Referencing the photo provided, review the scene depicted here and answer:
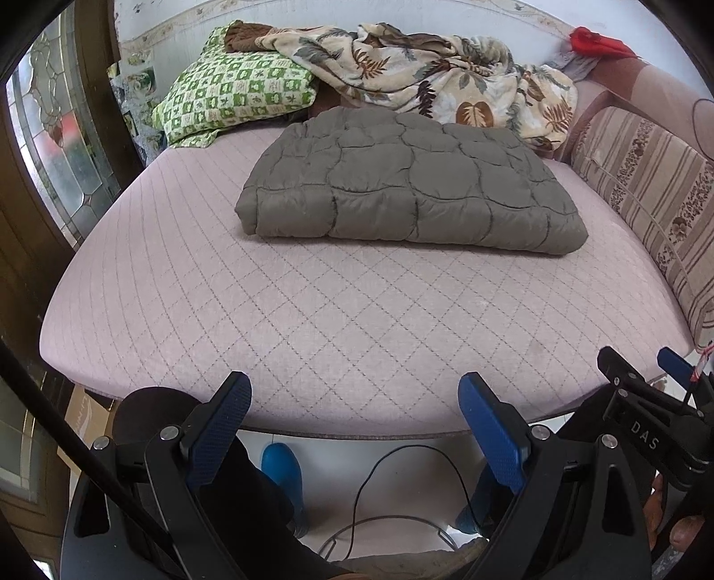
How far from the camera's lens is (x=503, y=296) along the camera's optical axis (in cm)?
31.0

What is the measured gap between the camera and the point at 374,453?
55.8cm

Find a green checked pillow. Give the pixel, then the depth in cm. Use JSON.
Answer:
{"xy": [231, 98], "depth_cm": 53.5}

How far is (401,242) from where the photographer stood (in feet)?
1.222

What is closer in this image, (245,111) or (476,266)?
(476,266)

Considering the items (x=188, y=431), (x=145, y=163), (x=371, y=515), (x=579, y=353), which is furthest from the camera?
(x=145, y=163)

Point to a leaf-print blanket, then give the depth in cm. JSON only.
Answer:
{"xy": [424, 76], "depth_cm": 55.9}

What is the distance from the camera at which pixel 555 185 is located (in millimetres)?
348

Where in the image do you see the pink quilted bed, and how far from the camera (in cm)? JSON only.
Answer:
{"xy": [312, 321], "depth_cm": 29.1}

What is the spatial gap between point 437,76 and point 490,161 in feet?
1.532

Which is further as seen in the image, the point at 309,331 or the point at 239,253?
the point at 239,253

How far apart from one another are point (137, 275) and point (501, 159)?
24.06 inches

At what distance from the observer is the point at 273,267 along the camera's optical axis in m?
0.339

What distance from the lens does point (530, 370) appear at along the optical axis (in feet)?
0.842

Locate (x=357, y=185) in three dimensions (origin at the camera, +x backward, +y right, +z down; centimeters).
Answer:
(-30.2, 0.3, -13.2)

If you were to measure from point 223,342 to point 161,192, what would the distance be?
19.21 inches

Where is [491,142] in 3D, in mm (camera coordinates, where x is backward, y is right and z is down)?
(-409, 255, -294)

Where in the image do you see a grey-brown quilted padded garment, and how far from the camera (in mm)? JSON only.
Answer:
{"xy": [410, 188], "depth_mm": 306}

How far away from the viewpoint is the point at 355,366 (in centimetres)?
26.6

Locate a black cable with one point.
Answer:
(359,491)

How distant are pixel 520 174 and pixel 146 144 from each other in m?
1.216

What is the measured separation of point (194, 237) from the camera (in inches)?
14.85
